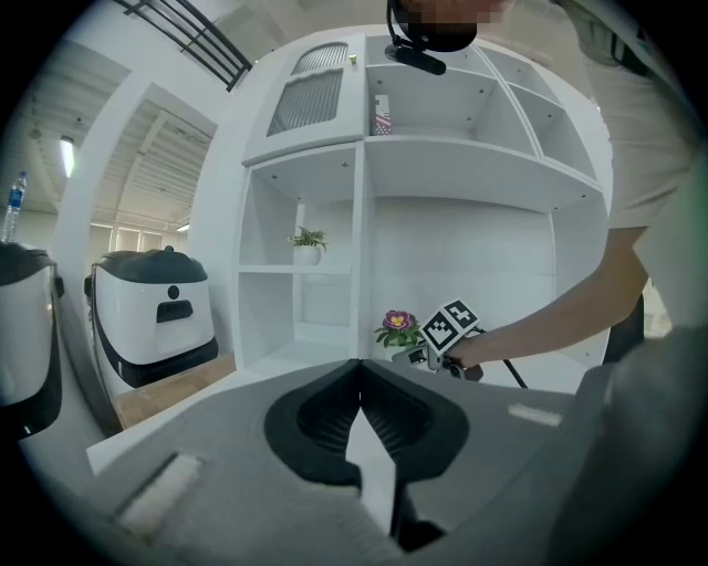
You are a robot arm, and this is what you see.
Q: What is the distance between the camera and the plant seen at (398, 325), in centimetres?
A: 40.4 cm
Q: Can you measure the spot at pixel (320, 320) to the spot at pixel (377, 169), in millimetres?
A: 520 mm
